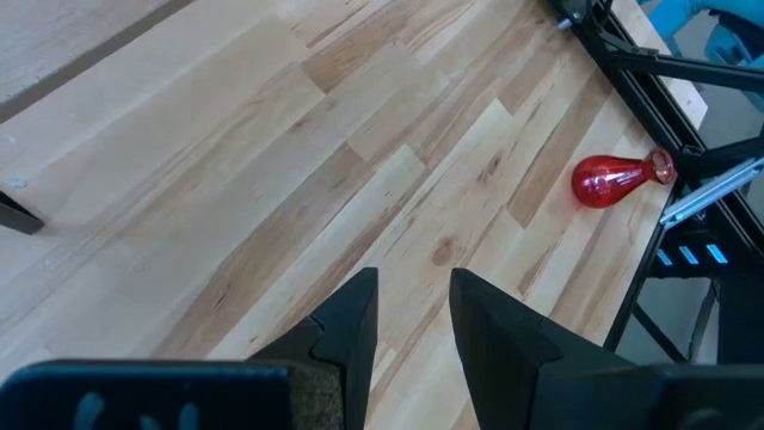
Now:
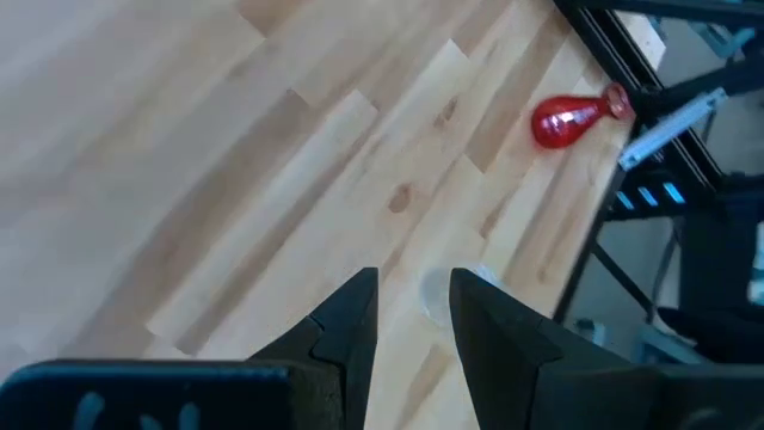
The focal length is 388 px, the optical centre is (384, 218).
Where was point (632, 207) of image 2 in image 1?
[671, 265]
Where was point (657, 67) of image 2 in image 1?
[699, 127]
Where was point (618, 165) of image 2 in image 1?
[660, 225]
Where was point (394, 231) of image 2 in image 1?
[435, 283]
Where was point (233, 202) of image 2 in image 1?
[286, 249]
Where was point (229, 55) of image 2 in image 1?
[293, 111]
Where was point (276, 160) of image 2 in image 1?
[328, 210]
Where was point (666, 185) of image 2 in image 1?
[709, 246]
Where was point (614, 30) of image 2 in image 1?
[655, 90]
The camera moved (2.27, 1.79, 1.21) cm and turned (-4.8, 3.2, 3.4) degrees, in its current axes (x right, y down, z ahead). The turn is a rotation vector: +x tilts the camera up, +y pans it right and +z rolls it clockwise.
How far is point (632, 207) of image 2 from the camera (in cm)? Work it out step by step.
In image 1: (671, 265)
Lens distortion: small
With the camera's turn undone = (671, 265) rotated by (4.8, -3.2, -3.4) degrees = (639, 215)
Parallax in y = 215 − 207 = 8 px, too small to triangulate
Depth by eye ≈ 76.8 cm
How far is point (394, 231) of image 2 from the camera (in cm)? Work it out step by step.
In image 1: (435, 283)
Lens distortion: small
With the camera's turn undone = (435, 283) rotated by (4.8, -3.2, -3.4) degrees = (415, 247)
Parallax in x = 415 − 394 = 21 px
Pixels from centre = 415 − 384 = 31 px
Depth = (focal length × move right − pixels from centre × move ahead) / parallax = (388 × 2.27 − 31 × 1.21) / 21 = (880.76 − 37.51) / 21 = 843.25 / 21 = 40.2 cm
